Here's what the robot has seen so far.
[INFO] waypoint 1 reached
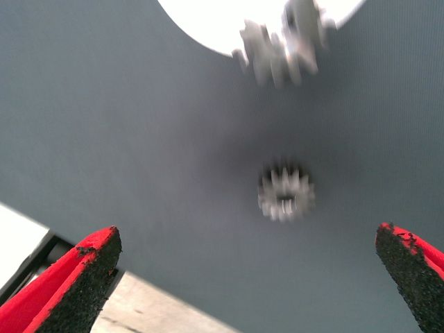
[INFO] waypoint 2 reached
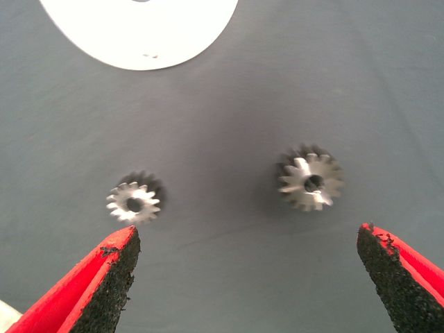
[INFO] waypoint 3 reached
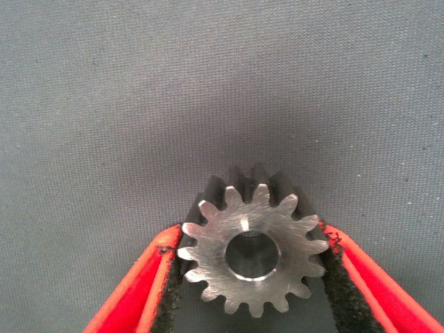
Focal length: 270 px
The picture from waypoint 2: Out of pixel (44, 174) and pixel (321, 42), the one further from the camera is pixel (44, 174).
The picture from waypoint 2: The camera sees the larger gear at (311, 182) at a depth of 0.220 meters.
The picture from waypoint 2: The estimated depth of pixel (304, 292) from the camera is 0.279 meters.
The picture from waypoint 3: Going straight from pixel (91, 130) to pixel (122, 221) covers 0.032 meters.
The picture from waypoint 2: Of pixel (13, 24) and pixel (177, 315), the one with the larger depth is pixel (177, 315).
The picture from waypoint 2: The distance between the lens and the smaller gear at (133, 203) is 0.231 meters.
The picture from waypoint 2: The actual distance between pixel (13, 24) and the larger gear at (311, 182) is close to 0.255 meters.
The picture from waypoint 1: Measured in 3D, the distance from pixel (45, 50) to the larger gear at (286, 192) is 0.201 meters.
